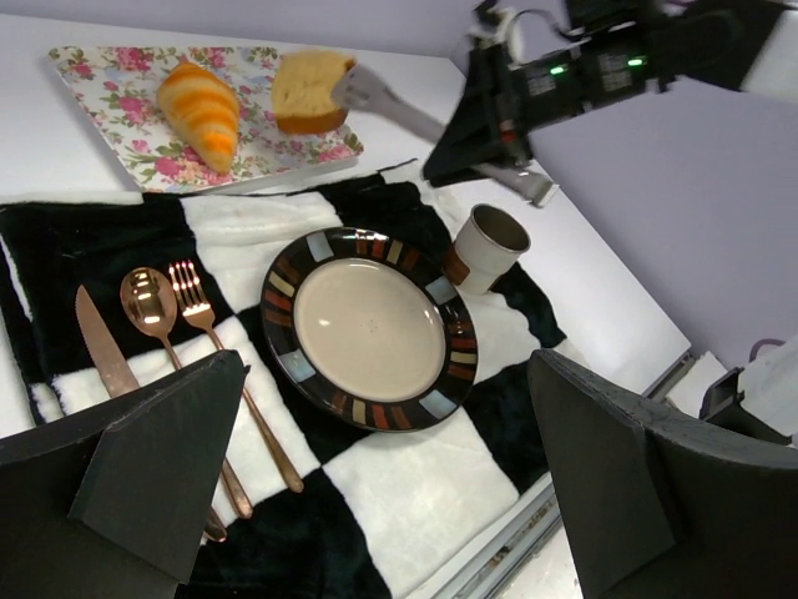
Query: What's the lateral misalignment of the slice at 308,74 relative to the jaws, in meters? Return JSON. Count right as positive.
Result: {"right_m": -0.090}
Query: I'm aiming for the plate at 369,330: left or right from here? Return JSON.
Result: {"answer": "left"}
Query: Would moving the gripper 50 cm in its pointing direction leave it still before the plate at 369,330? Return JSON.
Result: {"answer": false}
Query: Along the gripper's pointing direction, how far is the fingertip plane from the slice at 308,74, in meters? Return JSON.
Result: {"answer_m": 0.423}
